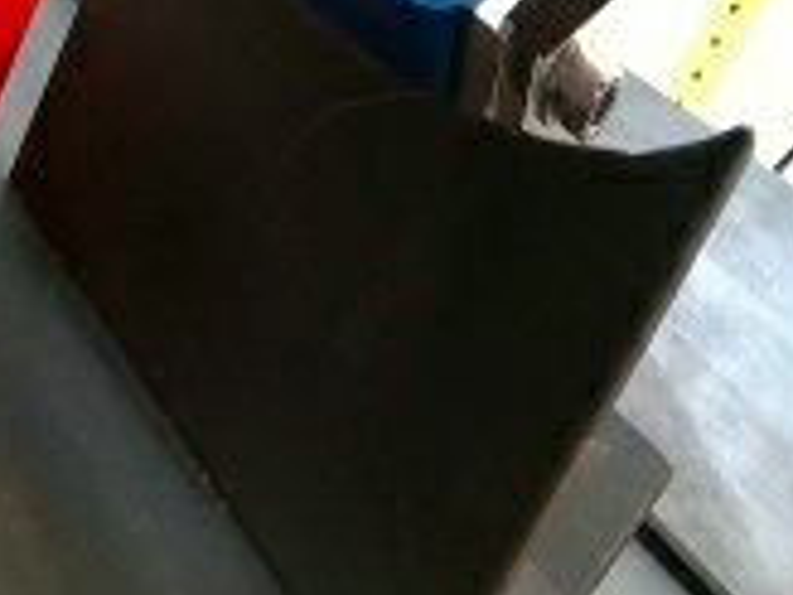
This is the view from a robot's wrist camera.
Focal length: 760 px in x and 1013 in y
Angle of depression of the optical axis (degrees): 9
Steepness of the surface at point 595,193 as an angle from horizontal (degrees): 89
